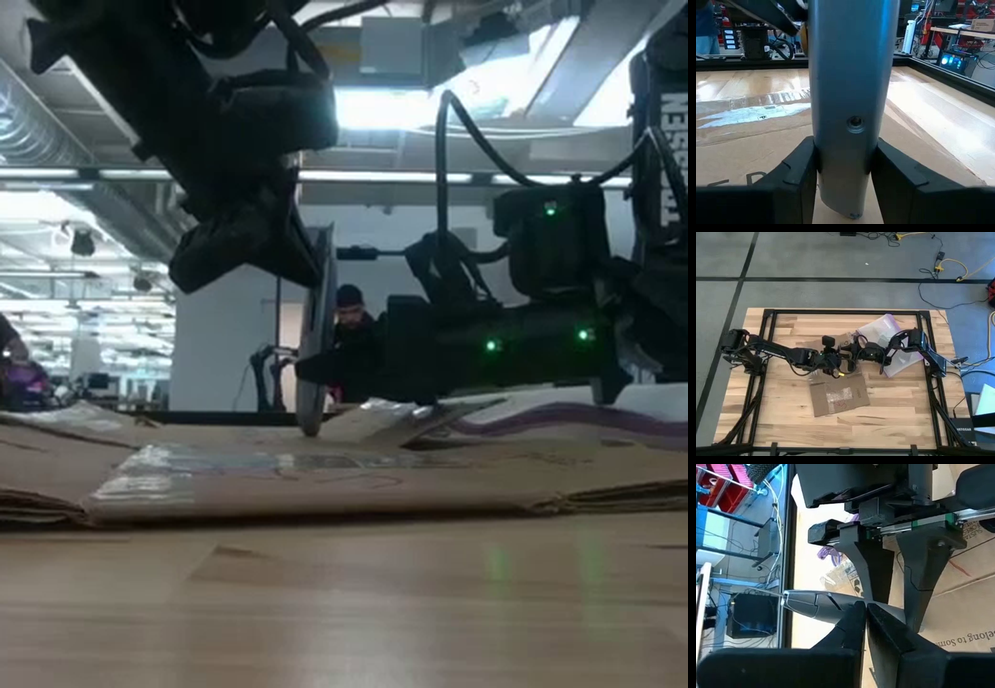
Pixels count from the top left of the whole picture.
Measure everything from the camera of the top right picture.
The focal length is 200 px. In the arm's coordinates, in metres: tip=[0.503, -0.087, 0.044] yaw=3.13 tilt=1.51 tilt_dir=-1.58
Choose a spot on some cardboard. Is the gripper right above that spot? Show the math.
Cardboard: at (720, 143)
Spot straight below the gripper: (841, 213)
Error right in the image ≈ -0.116 m
Error up in the image ≈ 0.080 m
Image right, in the arm's axes = (cos(yaw), sin(yaw)) = (cos(3.13), sin(3.13)) = (-1.000, 0.012)
Image up, in the arm's axes = (-sin(yaw), cos(yaw)) = (-0.012, -1.000)
Move = error right × image right + error up × image up = -0.116 × (-1.000, 0.012) + 0.080 × (-0.012, -1.000) = (0.115, -0.081) m
New position = tip + move = (0.503, -0.087) + (0.115, -0.081) = (0.618, -0.168) m
Distance to move = √(0.115² + (-0.081)²) = 0.141 m
Lined up (within 0.02 m)? 0.141 ≥ 0.02, so no
